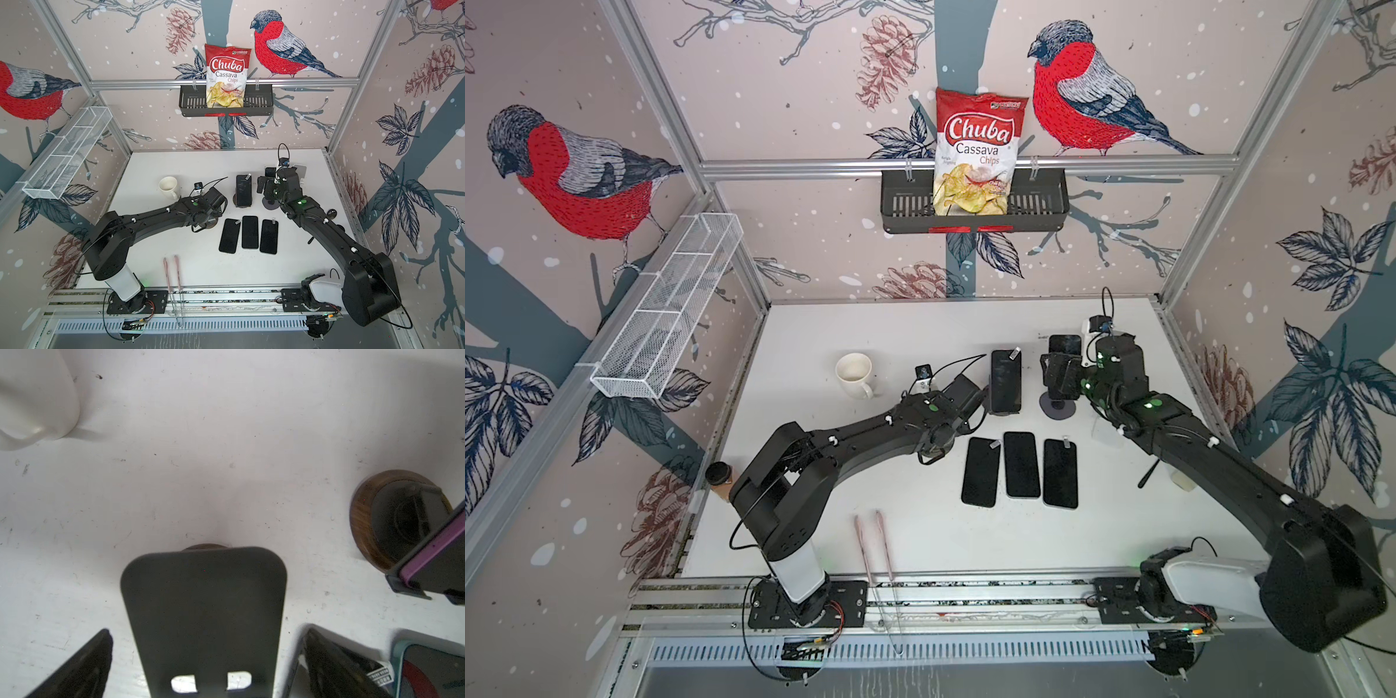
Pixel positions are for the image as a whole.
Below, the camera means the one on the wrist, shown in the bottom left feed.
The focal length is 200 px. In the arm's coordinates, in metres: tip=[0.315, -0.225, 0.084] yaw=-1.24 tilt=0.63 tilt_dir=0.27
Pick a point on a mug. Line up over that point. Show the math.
Mug: pixel (15, 395)
Where the gripper would land: (204, 639)
Error right in the picture ~ -0.120 m
Error up in the picture ~ 0.131 m
Picture right, in the arm's axes = (cos(yaw), sin(yaw)) = (cos(-1.24), sin(-1.24)) = (0.325, -0.946)
Picture up, in the arm's axes = (-sin(yaw), cos(yaw)) = (0.946, 0.325)
Move = error right * picture right + error up * picture up = -0.120 * (0.325, -0.946) + 0.131 * (0.946, 0.325) = (0.085, 0.156) m
New position = tip + move = (0.315, -0.225) + (0.085, 0.156) = (0.400, -0.069) m
Distance to move = sqrt(0.085**2 + 0.156**2) = 0.178 m
Lined up already (within 0.02 m)? 0.178 >= 0.02, so no
